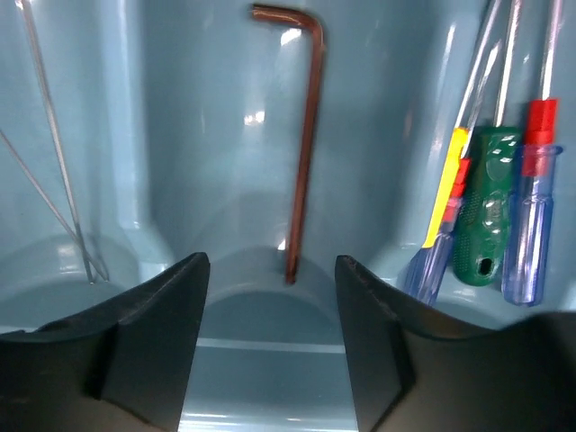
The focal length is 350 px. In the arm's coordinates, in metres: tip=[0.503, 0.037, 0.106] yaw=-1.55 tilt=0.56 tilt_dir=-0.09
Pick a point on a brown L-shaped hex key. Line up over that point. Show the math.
Brown L-shaped hex key: at (283, 15)
Going straight down, the gripper lands at: (268, 217)
Error right in the image ≈ 0.009 m
Error up in the image ≈ 0.105 m
Image right, in the arm's axes = (cos(yaw), sin(yaw)) = (cos(-1.55), sin(-1.55)) = (0.021, -1.000)
Image up, in the arm's axes = (-sin(yaw), cos(yaw)) = (1.000, 0.021)
Move = error right × image right + error up × image up = 0.009 × (0.021, -1.000) + 0.105 × (1.000, 0.021) = (0.105, -0.007) m
Goal = tip + move = (0.503, 0.037) + (0.105, -0.007) = (0.608, 0.030) m
Length of the move = √(0.105² + (-0.007)²) = 0.105 m
Already lined up (within 0.02 m)? 0.105 ≥ 0.02, so no
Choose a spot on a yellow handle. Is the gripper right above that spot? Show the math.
Yellow handle: at (459, 139)
Going straight down, the gripper lands at: (268, 217)
Error right in the image ≈ 0.102 m
Error up in the image ≈ 0.046 m
Image right, in the arm's axes = (cos(yaw), sin(yaw)) = (cos(-1.55), sin(-1.55)) = (0.021, -1.000)
Image up, in the arm's axes = (-sin(yaw), cos(yaw)) = (1.000, 0.021)
Move = error right × image right + error up × image up = 0.102 × (0.021, -1.000) + 0.046 × (1.000, 0.021) = (0.048, -0.101) m
Goal = tip + move = (0.503, 0.037) + (0.048, -0.101) = (0.551, -0.064) m
Length of the move = √(0.048² + (-0.101)²) = 0.112 m
Lined up (within 0.02 m)? 0.112 ≥ 0.02, so no
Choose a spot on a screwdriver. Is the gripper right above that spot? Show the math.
Screwdriver: at (533, 202)
Going straight down, the gripper lands at: (268, 217)
Error right in the image ≈ 0.146 m
Error up in the image ≈ 0.012 m
Image right, in the arm's axes = (cos(yaw), sin(yaw)) = (cos(-1.55), sin(-1.55)) = (0.021, -1.000)
Image up, in the arm's axes = (-sin(yaw), cos(yaw)) = (1.000, 0.021)
Move = error right × image right + error up × image up = 0.146 × (0.021, -1.000) + 0.012 × (1.000, 0.021) = (0.015, -0.146) m
Goal = tip + move = (0.503, 0.037) + (0.015, -0.146) = (0.518, -0.109) m
Length of the move = √(0.015² + (-0.146)²) = 0.147 m
Lined up (within 0.02 m)? 0.147 ≥ 0.02, so no
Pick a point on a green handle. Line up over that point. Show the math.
Green handle: at (482, 225)
Going straight down, the gripper lands at: (268, 217)
Error right in the image ≈ 0.125 m
Error up in the image ≈ -0.004 m
Image right, in the arm's axes = (cos(yaw), sin(yaw)) = (cos(-1.55), sin(-1.55)) = (0.021, -1.000)
Image up, in the arm's axes = (-sin(yaw), cos(yaw)) = (1.000, 0.021)
Move = error right × image right + error up × image up = 0.125 × (0.021, -1.000) + (-0.004) × (1.000, 0.021) = (-0.001, -0.125) m
Goal = tip + move = (0.503, 0.037) + (-0.001, -0.125) = (0.502, -0.088) m
Length of the move = √((-0.001)² + (-0.125)²) = 0.125 m
Already lined up (within 0.02 m)? 0.125 ≥ 0.02, so no
